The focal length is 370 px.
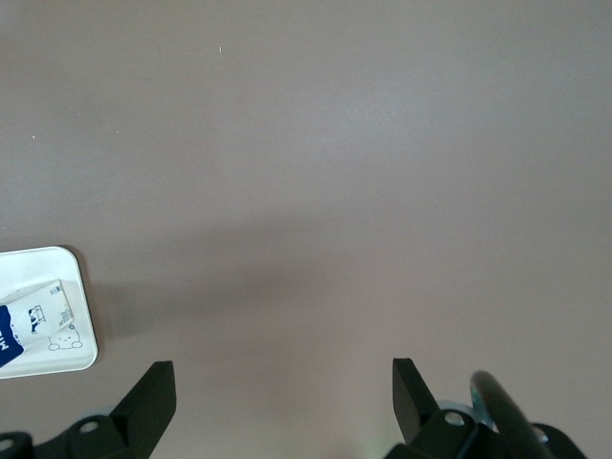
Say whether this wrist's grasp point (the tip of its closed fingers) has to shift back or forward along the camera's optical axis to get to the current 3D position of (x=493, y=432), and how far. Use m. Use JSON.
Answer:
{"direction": "back", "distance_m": 0.059}

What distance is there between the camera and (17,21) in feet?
1.80

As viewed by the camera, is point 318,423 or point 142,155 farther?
point 318,423

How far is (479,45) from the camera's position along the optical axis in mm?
545

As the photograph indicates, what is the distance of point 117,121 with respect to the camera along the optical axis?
22.56 inches

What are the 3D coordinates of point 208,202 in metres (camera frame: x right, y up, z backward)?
(-0.159, 0.046, -0.593)

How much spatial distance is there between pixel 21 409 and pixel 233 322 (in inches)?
16.86

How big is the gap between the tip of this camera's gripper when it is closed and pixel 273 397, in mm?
544

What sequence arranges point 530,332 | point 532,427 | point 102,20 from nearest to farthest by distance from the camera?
point 532,427 → point 102,20 → point 530,332

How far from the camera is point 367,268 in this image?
60.8 cm

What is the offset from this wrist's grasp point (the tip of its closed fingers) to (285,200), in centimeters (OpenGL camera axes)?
(-2.5, 10.9, -42.7)

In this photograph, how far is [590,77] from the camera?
550mm

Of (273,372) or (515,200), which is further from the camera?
(273,372)

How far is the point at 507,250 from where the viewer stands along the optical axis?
0.60 m

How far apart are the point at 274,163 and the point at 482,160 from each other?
0.32m

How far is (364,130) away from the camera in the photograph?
1.869ft

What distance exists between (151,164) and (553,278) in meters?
0.68

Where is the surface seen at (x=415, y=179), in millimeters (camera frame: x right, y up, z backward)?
(169, 81, -581)

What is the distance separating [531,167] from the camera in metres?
0.57

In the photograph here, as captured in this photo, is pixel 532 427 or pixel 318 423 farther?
pixel 318 423

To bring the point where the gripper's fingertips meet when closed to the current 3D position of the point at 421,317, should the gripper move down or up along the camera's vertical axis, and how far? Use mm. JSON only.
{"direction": "down", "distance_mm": 87}

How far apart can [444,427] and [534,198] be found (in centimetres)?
59.0

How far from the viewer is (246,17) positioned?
0.54m

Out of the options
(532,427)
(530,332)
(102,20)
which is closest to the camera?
(532,427)

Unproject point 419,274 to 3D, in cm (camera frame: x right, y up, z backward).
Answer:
(18.3, -7.2, -60.8)

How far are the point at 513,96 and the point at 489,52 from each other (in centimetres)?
7.5

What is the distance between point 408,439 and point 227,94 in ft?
1.84
